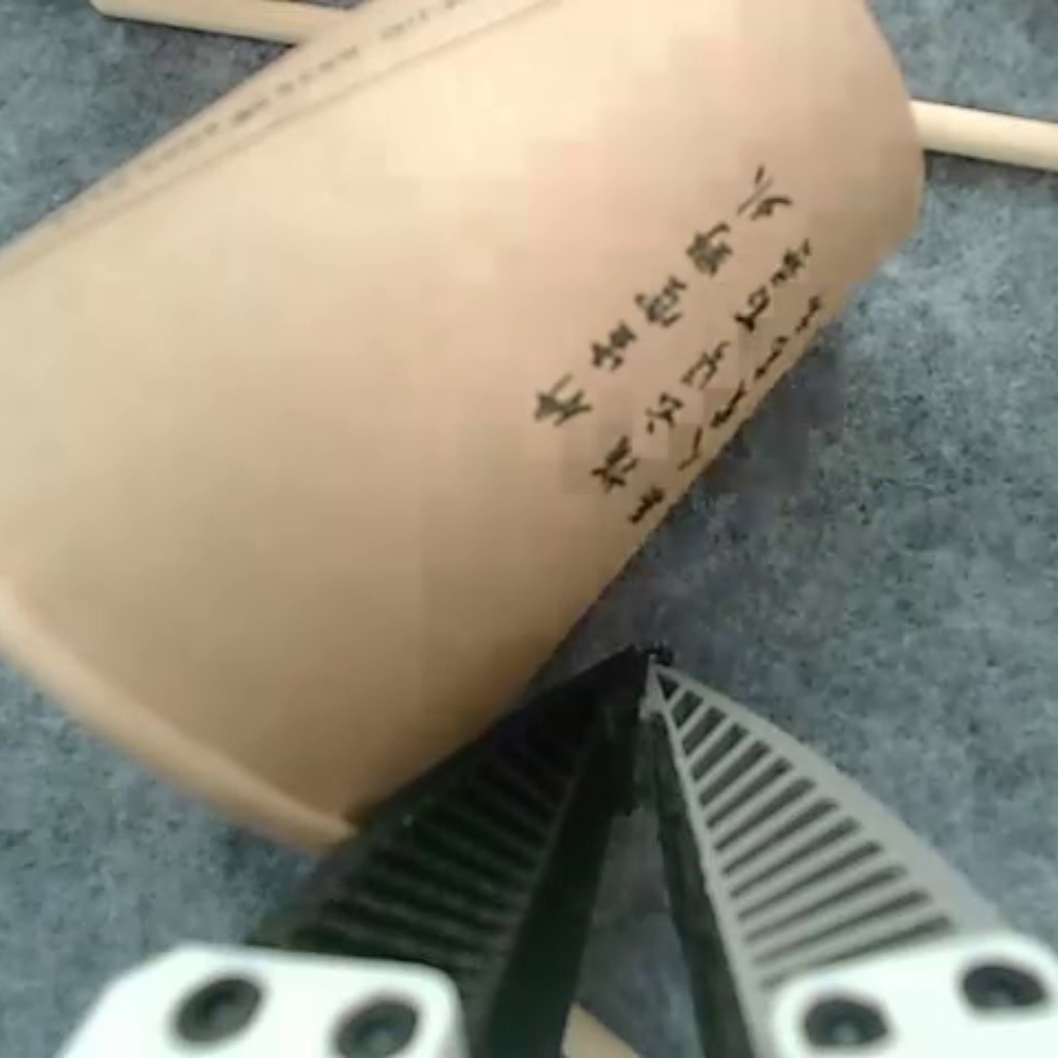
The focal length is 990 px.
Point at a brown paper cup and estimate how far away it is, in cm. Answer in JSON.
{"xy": [338, 397], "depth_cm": 7.8}
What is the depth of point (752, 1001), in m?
0.072
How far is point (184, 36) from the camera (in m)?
0.156
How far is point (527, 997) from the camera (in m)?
0.085
